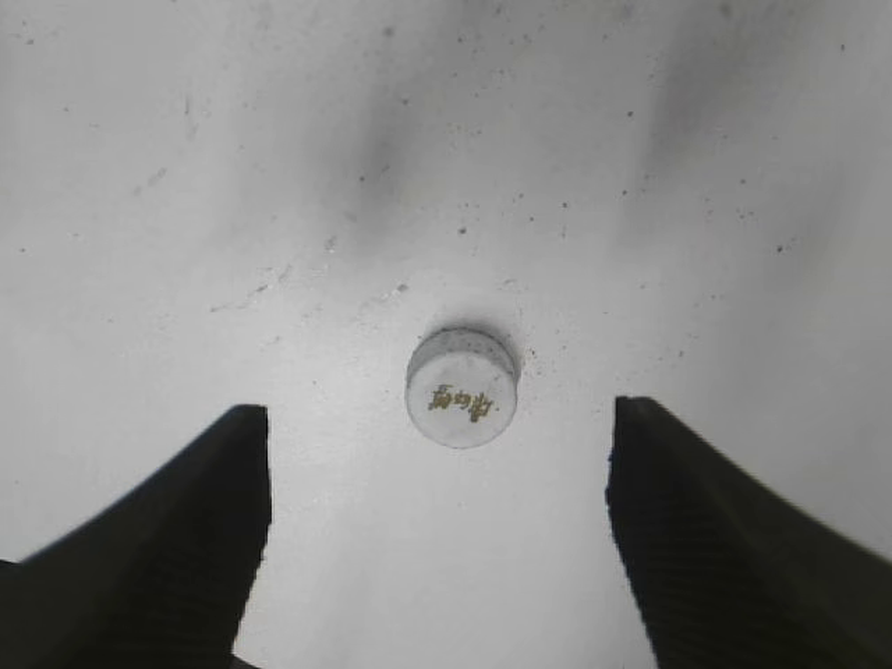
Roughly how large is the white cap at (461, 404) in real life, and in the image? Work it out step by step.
True size: about 3.0 cm
Opposite edges: (461, 329), (461, 448)
Size in the image = 448 - 329 = 119 px
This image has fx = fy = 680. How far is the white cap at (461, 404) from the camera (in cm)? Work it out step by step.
Distance from the camera = focal length * true size / size in the image = 680 * 3.0 / 119 = 17.1 cm
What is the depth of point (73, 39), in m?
0.153
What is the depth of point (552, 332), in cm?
17.2
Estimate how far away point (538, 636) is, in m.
0.210
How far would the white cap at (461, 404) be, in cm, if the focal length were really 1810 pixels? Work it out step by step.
Distance from the camera = focal length * true size / size in the image = 1810 * 3.0 / 119 = 45.6 cm
